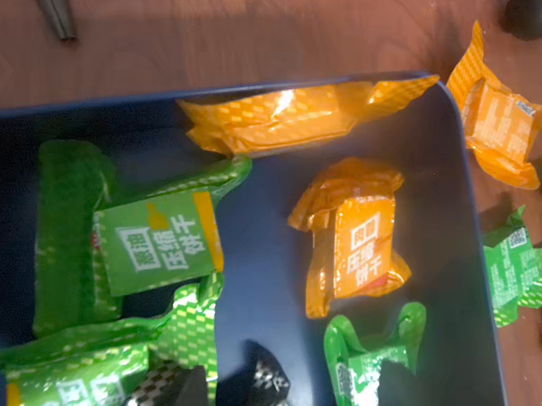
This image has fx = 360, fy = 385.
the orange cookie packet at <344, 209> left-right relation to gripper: Right
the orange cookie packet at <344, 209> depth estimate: 0.151 metres
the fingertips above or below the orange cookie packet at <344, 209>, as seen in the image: Below
